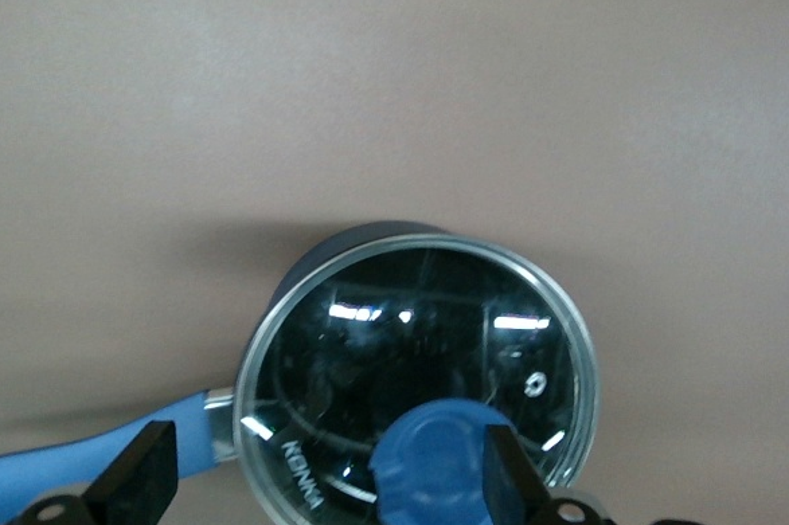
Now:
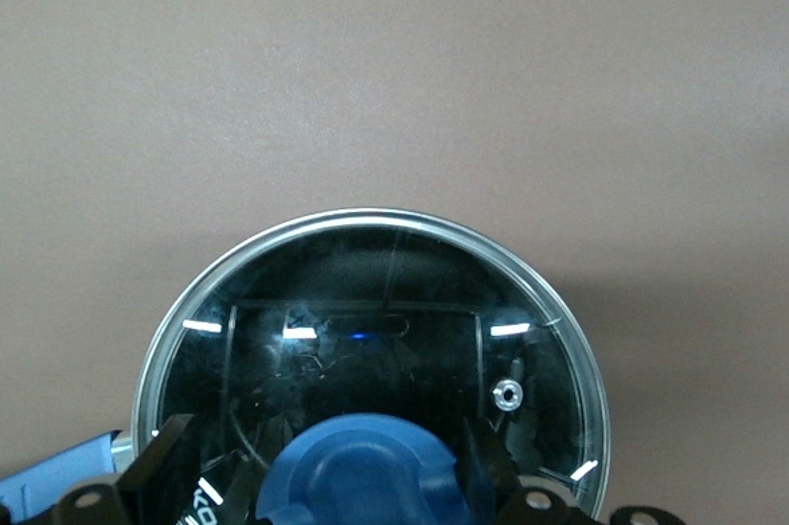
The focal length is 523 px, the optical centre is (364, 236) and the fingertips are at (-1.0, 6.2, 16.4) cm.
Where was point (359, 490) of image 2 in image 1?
[439, 445]
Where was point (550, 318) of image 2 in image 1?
[561, 321]
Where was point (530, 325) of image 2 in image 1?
[539, 322]
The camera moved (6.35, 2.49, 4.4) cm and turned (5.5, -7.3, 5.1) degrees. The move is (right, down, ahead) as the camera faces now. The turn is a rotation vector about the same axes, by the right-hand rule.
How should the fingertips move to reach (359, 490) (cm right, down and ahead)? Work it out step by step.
In image 1: (439, 445)
Lens distortion: small
Corrected for the turn = (439, 445) rotated by (-5.5, 7.3, -5.1) degrees = (536, 502)
Shift in x = 536 - 359 = 177 px
Pixels from centre = 536 - 364 = 172 px
Depth = (focal length × move right - pixels from centre × move ahead) / shift = (523 × 6.35 - 172 × 4.4) / 177 = (3321.05 - 756.8) / 177 = 2564.25 / 177 = 14.5 cm
Right of the camera = (x - centre x) × depth / focal length = (359 - 364) × 14.5 / 523 = -0.1 cm
Down from the camera = (y - centre y) × depth / focal length = (490 - 236) × 14.5 / 523 = 7.0 cm
Offset = (right, down, depth) - fingertips = (-0.1, 7.0, 14.5) - (-1.0, 6.2, 16.4) = (0.9, 0.8, -1.9) cm
Would closing now pinch that exact spot? yes
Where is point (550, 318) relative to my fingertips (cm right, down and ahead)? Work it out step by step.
In image 1: (561, 321)
Lens distortion: small
Corrected for the turn = (561, 321) rotated by (-5.5, 7.3, -5.1) degrees = (656, 358)
Shift in x = 656 - 550 = 106 px
Pixels from centre = 656 - 364 = 292 px
Depth = (focal length × move right - pixels from centre × move ahead) / shift = (523 × 6.35 - 292 × 4.4) / 106 = (3321.05 - 1284.8) / 106 = 2036.25 / 106 = 19.2 cm
Right of the camera = (x - centre x) × depth / focal length = (550 - 364) × 19.2 / 523 = 6.8 cm
Down from the camera = (y - centre y) × depth / focal length = (318 - 236) × 19.2 / 523 = 3.0 cm
Offset = (right, down, depth) - fingertips = (6.8, 3.0, 19.2) - (-1.0, 6.2, 16.4) = (7.8, -3.2, 2.8) cm
Would closing now pinch that exact spot? no
